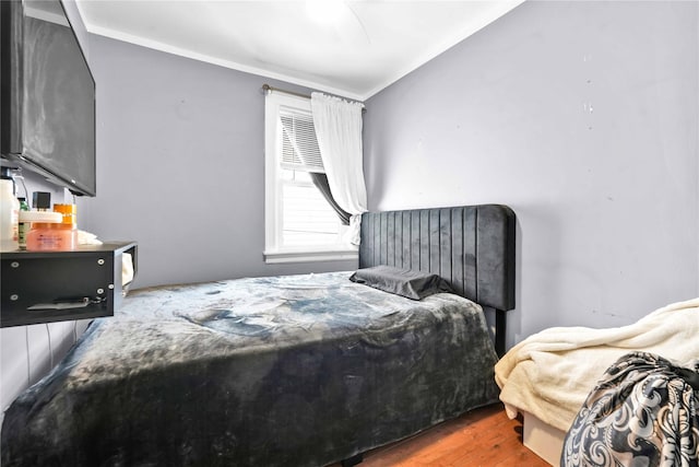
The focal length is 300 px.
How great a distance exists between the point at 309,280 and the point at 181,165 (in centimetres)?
146

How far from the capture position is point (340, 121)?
3.14 metres

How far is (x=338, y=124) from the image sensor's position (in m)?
3.13

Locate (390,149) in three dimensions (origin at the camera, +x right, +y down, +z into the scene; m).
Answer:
(0.42, -0.85, 3.01)

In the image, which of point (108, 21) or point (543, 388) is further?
point (108, 21)

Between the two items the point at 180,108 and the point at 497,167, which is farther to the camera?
the point at 180,108

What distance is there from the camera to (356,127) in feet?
10.7

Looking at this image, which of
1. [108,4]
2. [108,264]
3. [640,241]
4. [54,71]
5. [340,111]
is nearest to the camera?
[108,264]

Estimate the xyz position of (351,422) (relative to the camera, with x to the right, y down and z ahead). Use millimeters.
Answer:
(7, 863, 1356)

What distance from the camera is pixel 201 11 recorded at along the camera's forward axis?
80.9 inches

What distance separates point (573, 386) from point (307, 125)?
2911 mm

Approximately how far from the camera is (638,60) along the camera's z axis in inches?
54.9

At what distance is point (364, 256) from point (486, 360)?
63.7 inches

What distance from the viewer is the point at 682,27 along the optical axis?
128 centimetres

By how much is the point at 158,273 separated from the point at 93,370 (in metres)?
1.63

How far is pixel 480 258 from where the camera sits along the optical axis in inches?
76.9

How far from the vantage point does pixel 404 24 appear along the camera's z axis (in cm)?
217

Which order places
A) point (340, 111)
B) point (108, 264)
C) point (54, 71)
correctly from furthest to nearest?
point (340, 111), point (54, 71), point (108, 264)

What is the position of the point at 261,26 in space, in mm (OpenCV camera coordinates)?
(-656, -1540, 2215)

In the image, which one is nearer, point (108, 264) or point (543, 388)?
point (108, 264)

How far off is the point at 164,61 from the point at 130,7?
45 cm

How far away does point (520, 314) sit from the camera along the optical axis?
1883 millimetres

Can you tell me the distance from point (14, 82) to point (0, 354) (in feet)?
2.89
